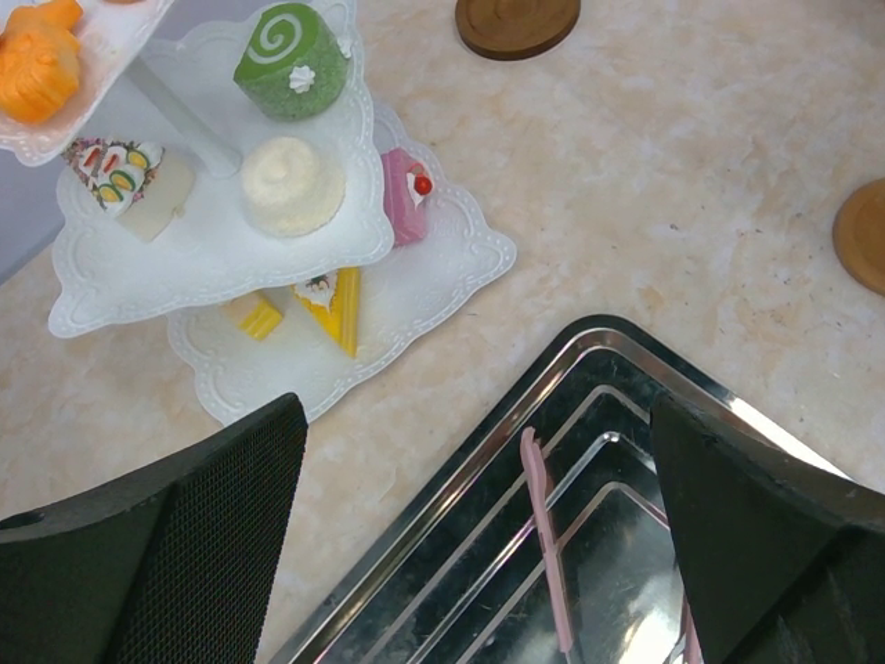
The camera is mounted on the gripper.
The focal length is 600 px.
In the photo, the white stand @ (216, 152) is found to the left of the gripper.
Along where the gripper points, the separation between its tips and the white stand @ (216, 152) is 21 cm.
